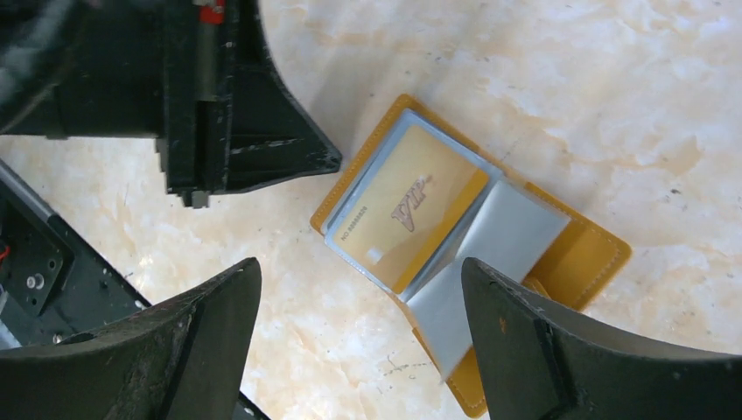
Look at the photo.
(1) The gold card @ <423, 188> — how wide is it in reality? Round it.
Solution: 6 cm
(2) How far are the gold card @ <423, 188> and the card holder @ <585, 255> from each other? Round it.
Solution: 9 cm
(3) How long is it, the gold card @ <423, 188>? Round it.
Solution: 9 cm
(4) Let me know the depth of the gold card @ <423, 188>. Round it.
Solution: 22 cm
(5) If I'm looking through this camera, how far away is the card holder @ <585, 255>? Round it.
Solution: 20 cm
